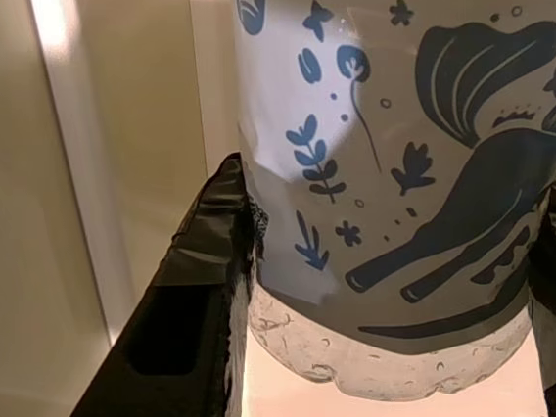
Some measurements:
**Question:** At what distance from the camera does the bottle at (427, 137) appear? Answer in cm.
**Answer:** 8.6 centimetres

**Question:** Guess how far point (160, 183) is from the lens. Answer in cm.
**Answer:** 19.7 centimetres

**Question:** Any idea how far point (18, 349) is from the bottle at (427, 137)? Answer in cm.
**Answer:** 12.4 centimetres

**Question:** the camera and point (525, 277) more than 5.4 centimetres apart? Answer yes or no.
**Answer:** yes

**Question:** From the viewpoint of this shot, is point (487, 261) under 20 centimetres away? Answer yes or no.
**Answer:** yes

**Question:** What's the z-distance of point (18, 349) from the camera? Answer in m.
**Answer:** 0.163 metres

